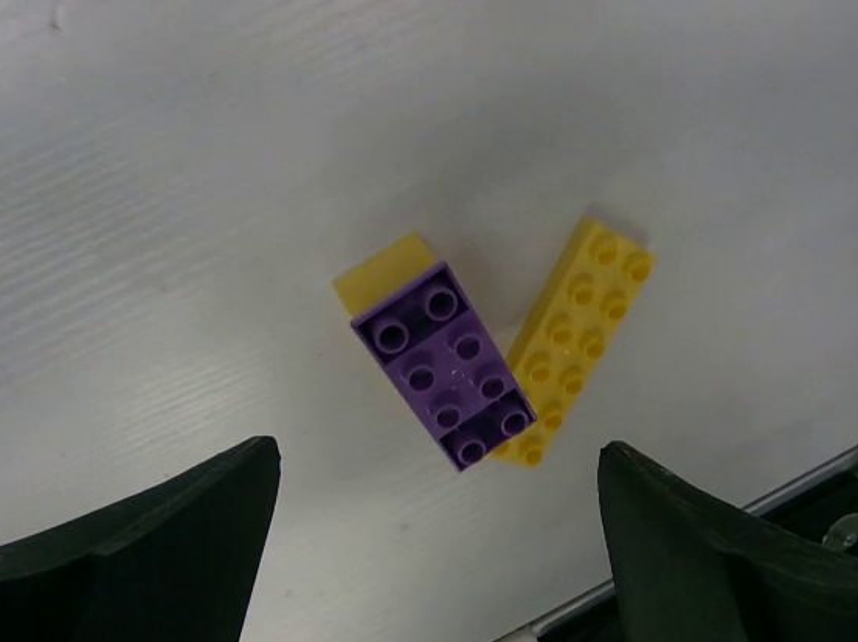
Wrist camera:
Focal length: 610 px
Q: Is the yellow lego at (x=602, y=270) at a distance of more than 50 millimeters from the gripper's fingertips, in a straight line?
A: yep
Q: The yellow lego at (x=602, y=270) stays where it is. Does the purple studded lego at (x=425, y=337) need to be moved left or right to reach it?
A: right
